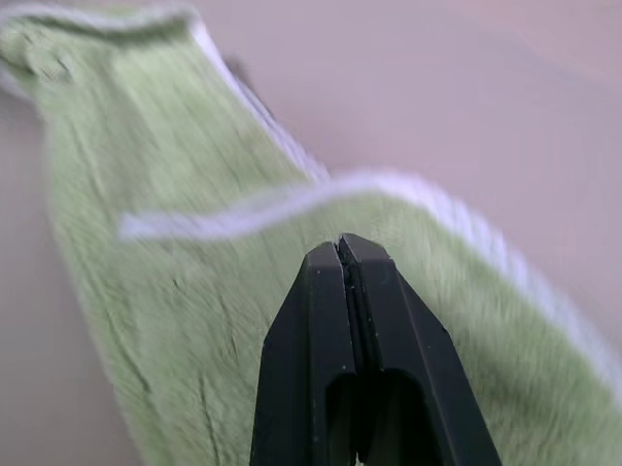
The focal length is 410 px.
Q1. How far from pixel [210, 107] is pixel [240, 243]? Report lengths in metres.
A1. 0.086

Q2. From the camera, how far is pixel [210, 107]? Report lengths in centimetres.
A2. 17.8

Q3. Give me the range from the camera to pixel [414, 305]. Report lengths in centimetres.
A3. 7.1

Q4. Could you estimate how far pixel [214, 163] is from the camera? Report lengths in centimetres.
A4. 15.4

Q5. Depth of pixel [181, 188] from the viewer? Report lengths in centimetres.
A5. 14.2

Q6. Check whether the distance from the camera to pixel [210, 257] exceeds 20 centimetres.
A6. no

